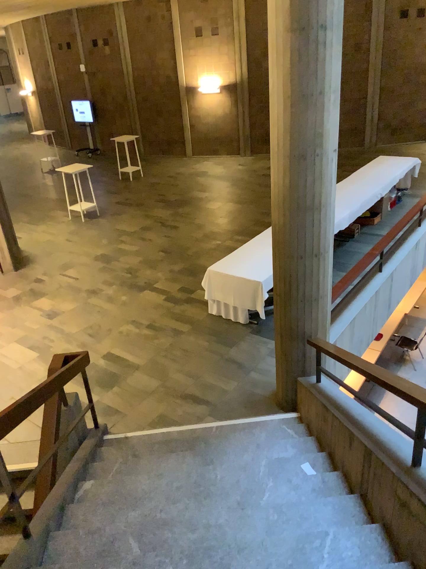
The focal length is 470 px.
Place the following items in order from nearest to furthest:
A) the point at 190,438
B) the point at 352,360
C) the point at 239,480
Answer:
the point at 352,360
the point at 239,480
the point at 190,438

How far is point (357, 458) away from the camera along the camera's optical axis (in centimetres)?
291

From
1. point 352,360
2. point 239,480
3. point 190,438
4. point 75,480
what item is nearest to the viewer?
point 352,360

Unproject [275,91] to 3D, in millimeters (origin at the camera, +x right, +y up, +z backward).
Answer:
(461, 1365, -3457)

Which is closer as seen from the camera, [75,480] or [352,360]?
[352,360]

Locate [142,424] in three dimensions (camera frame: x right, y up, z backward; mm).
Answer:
(-702, -1463, -4742)

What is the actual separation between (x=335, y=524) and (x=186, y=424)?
2.21 meters

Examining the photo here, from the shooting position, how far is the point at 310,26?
325 centimetres

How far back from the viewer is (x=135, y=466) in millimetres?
3791

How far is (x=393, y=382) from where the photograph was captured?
2.54 metres

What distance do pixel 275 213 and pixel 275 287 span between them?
28.3 inches

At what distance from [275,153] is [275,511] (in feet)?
8.26

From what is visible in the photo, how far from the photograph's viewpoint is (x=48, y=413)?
363cm

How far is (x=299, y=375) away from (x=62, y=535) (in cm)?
248

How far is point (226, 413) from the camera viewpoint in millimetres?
4867

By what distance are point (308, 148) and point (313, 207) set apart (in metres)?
0.46

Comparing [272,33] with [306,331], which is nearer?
[272,33]

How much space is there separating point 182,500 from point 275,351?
182cm

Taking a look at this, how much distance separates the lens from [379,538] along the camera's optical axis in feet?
8.40

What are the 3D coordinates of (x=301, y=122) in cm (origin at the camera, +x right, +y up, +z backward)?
(67, 117, -355)

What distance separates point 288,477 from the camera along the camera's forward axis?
10.8 ft

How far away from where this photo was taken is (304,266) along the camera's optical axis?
4078 mm
